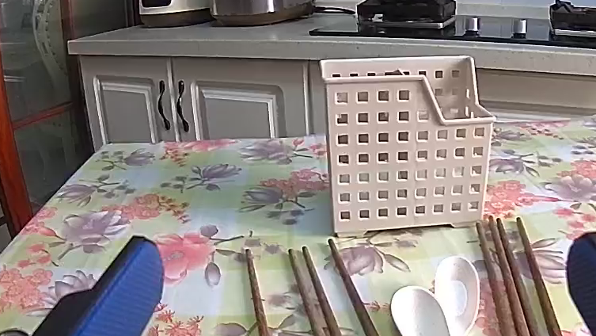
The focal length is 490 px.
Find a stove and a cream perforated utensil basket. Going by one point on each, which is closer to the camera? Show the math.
Stove: pixel (572, 26), depth ≈ 103.4 cm
Cream perforated utensil basket: pixel (409, 127), depth ≈ 40.8 cm
Comparison: 40.8 < 103.4
Closer to the camera: cream perforated utensil basket
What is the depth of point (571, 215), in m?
0.46
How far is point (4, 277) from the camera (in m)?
0.33
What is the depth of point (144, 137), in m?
1.25
